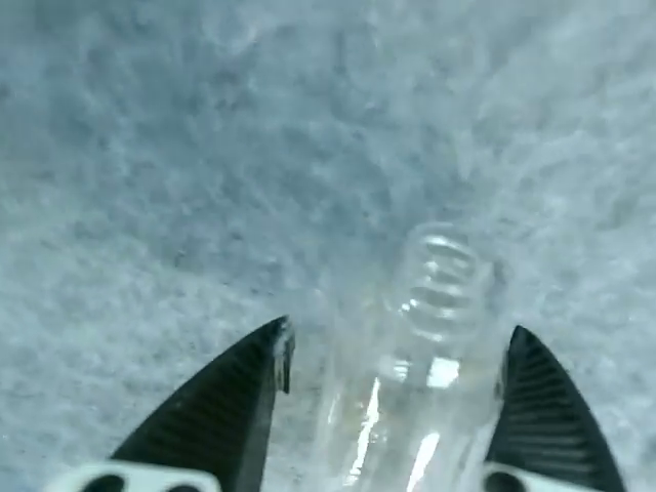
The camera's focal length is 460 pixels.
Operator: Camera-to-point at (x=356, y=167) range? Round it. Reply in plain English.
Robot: Depth: 4 inches.
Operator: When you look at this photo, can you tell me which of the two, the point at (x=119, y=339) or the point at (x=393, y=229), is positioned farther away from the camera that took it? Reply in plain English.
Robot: The point at (x=119, y=339) is more distant.
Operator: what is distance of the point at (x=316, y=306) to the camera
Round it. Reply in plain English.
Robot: Roughly 5 inches from the viewpoint.
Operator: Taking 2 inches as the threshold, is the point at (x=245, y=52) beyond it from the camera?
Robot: Yes.
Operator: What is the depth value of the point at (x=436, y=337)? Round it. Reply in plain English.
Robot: That's 5 inches.
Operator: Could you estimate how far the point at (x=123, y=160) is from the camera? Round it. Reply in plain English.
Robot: Looks like 5 inches.
